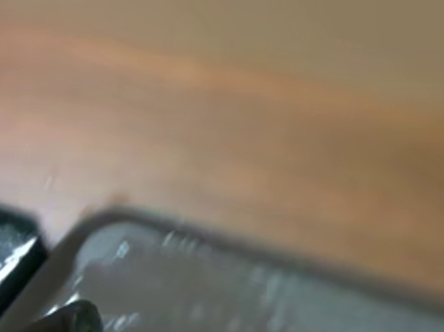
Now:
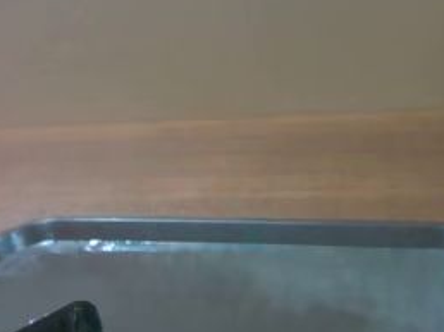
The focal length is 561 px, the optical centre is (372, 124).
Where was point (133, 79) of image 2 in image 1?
[195, 30]
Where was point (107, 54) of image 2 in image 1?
[172, 4]
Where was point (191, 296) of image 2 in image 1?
[247, 325]
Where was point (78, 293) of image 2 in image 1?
[157, 296]
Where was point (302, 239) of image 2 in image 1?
[338, 283]
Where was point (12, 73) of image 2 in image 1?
out of view
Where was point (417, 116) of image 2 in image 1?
out of view
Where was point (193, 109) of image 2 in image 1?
[250, 66]
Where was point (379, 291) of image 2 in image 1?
out of view
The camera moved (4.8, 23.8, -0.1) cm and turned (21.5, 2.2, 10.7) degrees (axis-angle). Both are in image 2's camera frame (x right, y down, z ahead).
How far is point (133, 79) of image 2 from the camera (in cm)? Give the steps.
Same point in image 1: (195, 30)
Lens distortion: small
Without the rotation = (195, 30) rotated by (-21.5, -2.2, -10.7) degrees = (172, 280)
Shift in y = 280 - 79 = 201 px
Pixels from centre = 280 - 124 = 156 px
Depth = (focal length × move down - pixels from centre × move ahead) / shift = (561 × 23.8 - 156 × (-0.1)) / 201 = (13351.8 - (-15.6)) / 201 = 13367.4 / 201 = 66.5 cm
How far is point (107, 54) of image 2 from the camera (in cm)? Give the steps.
Same point in image 1: (172, 4)
Lens distortion: small
Without the rotation = (172, 4) rotated by (-21.5, -2.2, -10.7) degrees = (147, 258)
Shift in y = 258 - 54 = 204 px
Pixels from centre = 258 - 124 = 134 px
Depth = (focal length × move down - pixels from centre × move ahead) / shift = (561 × 23.8 - 134 × (-0.1)) / 204 = (13351.8 - (-13.4)) / 204 = 13365.2 / 204 = 65.5 cm
